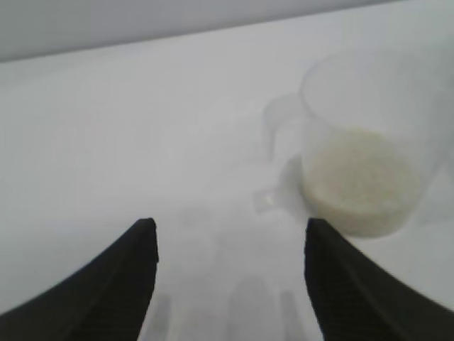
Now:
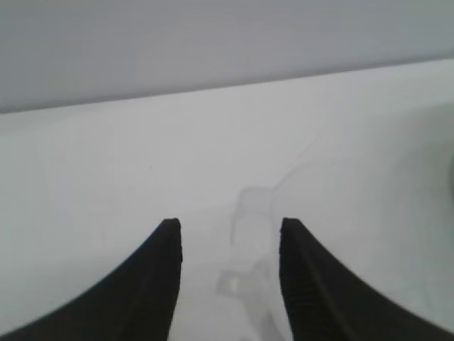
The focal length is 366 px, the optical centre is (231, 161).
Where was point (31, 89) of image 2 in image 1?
[75, 16]
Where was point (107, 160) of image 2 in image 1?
[150, 82]
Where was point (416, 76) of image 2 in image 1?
out of view
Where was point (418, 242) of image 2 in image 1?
out of view
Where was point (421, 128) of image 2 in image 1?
out of view
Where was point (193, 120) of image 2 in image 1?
[233, 41]
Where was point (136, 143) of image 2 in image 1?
[177, 65]
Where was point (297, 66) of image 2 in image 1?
out of view
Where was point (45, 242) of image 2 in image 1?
[97, 153]
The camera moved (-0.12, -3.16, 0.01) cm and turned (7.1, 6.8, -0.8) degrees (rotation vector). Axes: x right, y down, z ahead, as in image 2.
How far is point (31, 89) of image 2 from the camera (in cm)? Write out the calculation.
Same point in image 1: (75, 16)
Lens distortion: small
With the camera's turn undone = (75, 16) rotated by (-7.1, -6.8, 0.8) degrees = (30, 57)
Shift in y = 57 - 89 = -32 px
Pixels from centre = 57 - 161 = -104 px
Depth = (focal length * move down - pixels from centre * move ahead) / shift = (366 * (-3.16) - (-104) * 0.01) / (-32) = (-1156.56 - (-1.04)) / (-32) = -1155.52 / (-32) = 36.1 cm
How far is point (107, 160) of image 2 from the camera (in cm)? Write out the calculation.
Same point in image 1: (150, 82)
Lens distortion: small
With the camera's turn undone = (150, 82) rotated by (-7.1, -6.8, 0.8) degrees = (106, 125)
Shift in y = 125 - 160 = -35 px
Pixels from centre = 125 - 161 = -36 px
Depth = (focal length * move down - pixels from centre * move ahead) / shift = (366 * (-3.16) - (-36) * 0.01) / (-35) = (-1156.56 - (-0.36)) / (-35) = -1156.2 / (-35) = 33.0 cm
